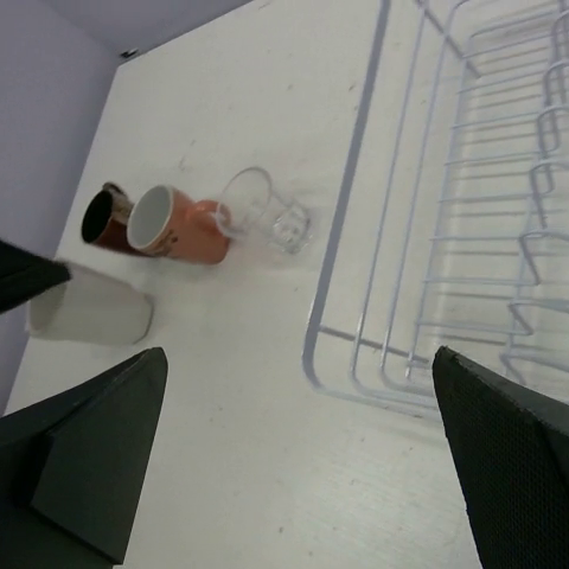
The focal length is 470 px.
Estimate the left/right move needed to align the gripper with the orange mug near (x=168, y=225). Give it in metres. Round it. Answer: left by 0.12
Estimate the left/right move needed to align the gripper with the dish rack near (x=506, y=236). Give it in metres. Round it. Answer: right by 0.14
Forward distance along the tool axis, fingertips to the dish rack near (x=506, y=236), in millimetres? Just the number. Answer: 147
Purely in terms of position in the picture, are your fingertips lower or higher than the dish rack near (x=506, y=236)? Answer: lower
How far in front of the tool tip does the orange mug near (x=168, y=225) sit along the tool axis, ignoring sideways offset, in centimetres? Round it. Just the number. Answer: 24
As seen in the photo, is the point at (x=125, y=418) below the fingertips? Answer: yes
